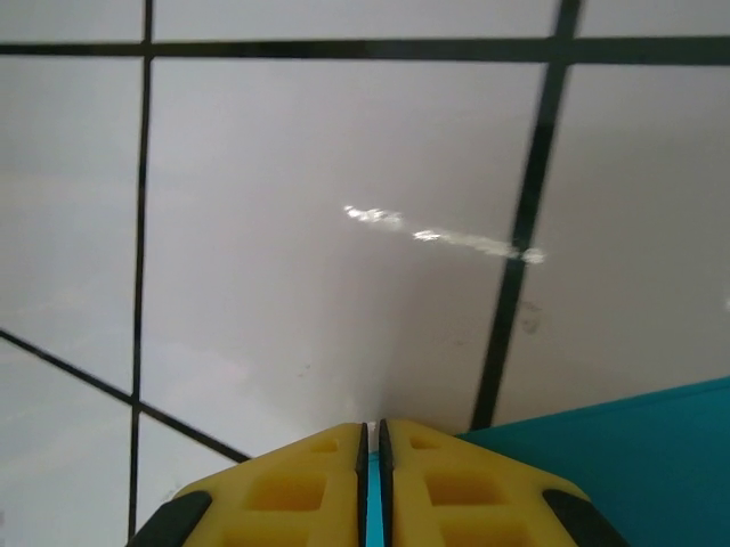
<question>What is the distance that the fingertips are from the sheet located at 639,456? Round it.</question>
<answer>Around 5 centimeters to the sheet located at 639,456.</answer>
